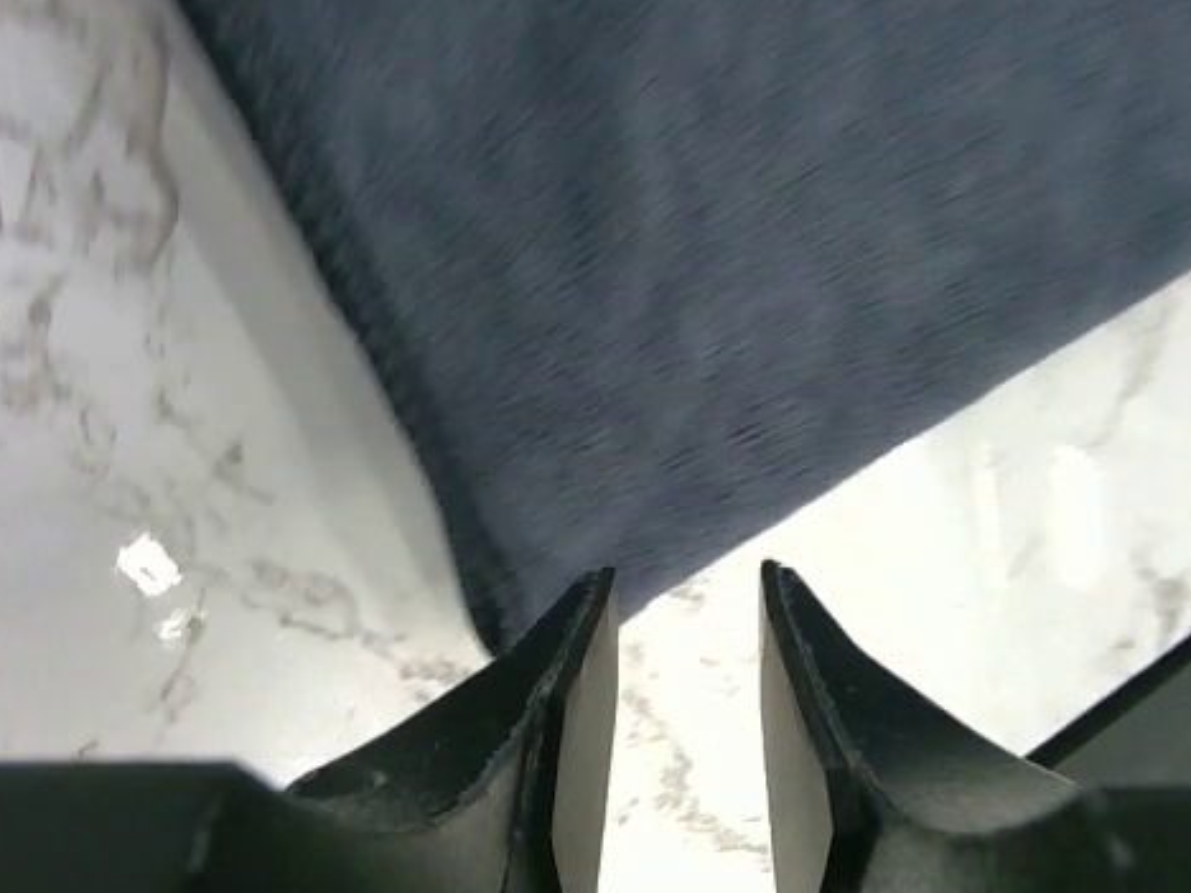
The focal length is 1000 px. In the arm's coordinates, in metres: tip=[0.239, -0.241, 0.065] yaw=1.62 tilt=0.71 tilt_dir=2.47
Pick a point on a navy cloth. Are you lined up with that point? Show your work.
Navy cloth: pixel (693, 171)
Going straight down, the gripper lands at: (592, 516)
Error right in the picture ≈ 0.020 m
Error up in the picture ≈ 0.058 m
Picture right, in the arm's axes = (cos(yaw), sin(yaw)) = (cos(1.62), sin(1.62)) = (-0.049, 0.999)
Picture up, in the arm's axes = (-sin(yaw), cos(yaw)) = (-0.999, -0.049)
Move = error right × picture right + error up × picture up = 0.020 × (-0.049, 0.999) + 0.058 × (-0.999, -0.049) = (-0.059, 0.017) m
New position = tip + move = (0.239, -0.241) + (-0.059, 0.017) = (0.180, -0.224) m
Length of the move = √((-0.059)² + 0.017²) = 0.061 m
Lined up (within 0.02 m)? 0.061 ≥ 0.02, so no
